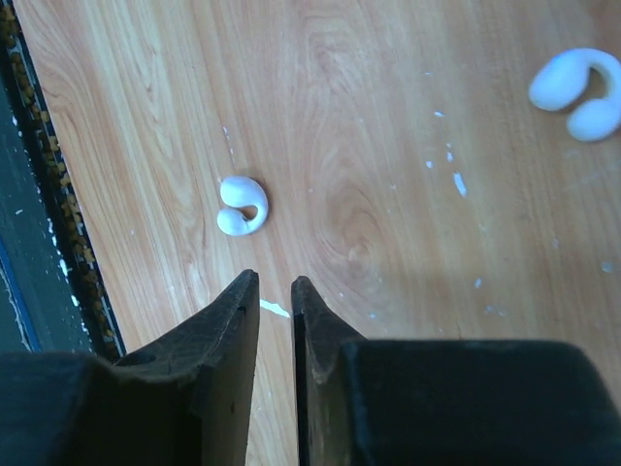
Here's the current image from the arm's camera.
The range from the camera to point (x=614, y=151) is 0.13 m.
The distance between the lens and point (x=442, y=112) is 0.15 m.
In this image, the depth of point (x=285, y=203) is roughly 0.19 m.
